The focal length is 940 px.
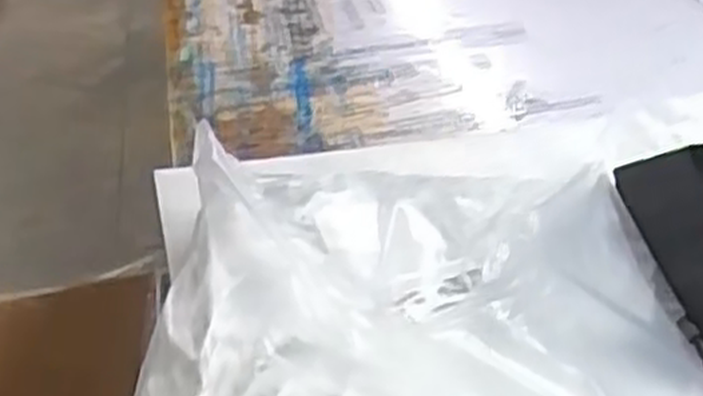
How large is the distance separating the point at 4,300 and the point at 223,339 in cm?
53.7

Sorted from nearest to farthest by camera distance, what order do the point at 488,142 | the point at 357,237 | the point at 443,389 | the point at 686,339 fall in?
the point at 443,389, the point at 686,339, the point at 357,237, the point at 488,142

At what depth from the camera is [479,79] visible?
922 mm

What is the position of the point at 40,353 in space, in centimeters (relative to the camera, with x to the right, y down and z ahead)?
(-31.4, 15.7, 98.1)

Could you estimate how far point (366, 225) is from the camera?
0.591m

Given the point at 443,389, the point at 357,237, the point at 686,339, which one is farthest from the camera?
the point at 357,237

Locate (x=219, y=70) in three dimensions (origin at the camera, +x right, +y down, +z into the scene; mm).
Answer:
(-135, -131, 967)

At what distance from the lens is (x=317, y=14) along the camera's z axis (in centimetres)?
109.6

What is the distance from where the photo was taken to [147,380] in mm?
519

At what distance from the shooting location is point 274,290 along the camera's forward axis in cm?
51.8

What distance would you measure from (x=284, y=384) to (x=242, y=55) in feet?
1.939

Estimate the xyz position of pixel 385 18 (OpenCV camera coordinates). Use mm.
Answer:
(39, -206, 1064)

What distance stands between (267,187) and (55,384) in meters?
0.460

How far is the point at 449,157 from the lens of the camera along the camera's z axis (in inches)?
31.64

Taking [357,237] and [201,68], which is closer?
[357,237]

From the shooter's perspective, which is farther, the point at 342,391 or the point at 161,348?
the point at 161,348

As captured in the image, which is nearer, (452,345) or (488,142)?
(452,345)

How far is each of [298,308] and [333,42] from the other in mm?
580

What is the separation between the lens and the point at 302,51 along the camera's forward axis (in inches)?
39.84

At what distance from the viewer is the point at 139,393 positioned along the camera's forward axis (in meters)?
0.519

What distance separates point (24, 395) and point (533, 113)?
0.588m

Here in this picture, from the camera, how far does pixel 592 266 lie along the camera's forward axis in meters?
0.527

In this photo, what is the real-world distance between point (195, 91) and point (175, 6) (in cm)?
28.5
